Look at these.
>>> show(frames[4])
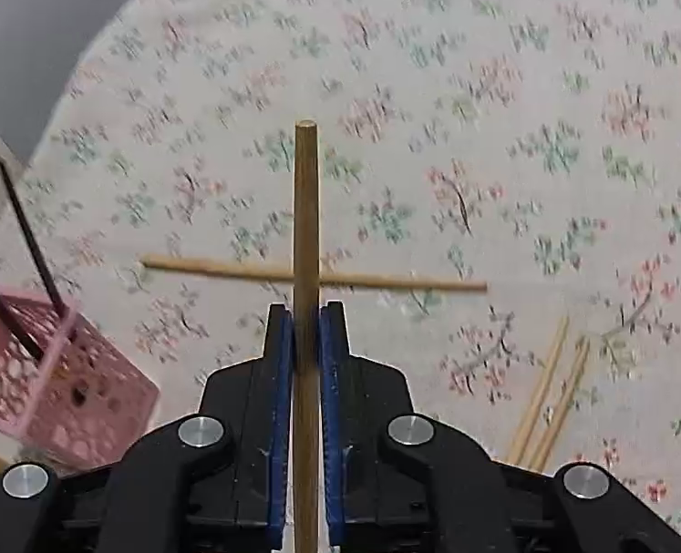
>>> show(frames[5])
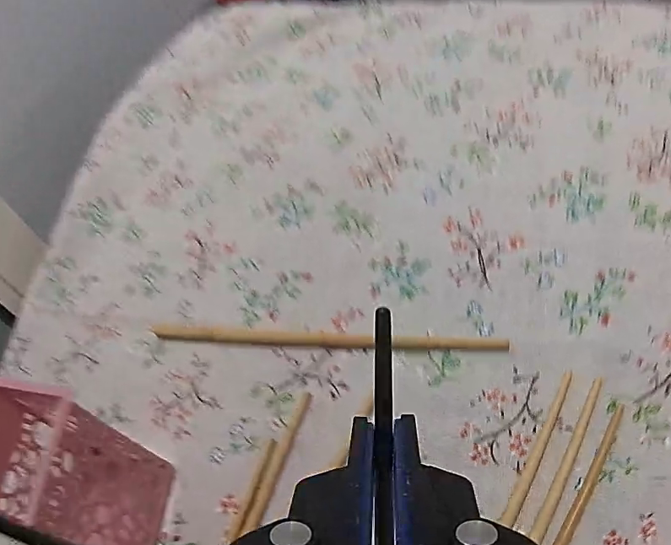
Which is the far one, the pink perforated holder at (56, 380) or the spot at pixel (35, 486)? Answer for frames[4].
the pink perforated holder at (56, 380)
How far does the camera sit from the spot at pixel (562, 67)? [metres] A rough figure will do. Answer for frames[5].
0.38 metres
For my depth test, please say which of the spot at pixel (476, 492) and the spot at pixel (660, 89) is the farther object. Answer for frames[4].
the spot at pixel (660, 89)
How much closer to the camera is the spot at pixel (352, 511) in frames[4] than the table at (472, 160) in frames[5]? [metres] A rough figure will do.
0.28 metres
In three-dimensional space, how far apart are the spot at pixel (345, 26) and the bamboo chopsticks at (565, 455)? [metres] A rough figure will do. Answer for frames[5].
0.47 metres
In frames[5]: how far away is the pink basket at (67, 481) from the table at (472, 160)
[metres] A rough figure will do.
0.32 metres
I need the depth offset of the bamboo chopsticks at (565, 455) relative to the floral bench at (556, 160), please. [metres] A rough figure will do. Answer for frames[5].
-0.11 metres
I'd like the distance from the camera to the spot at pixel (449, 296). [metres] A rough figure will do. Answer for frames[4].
0.32 metres
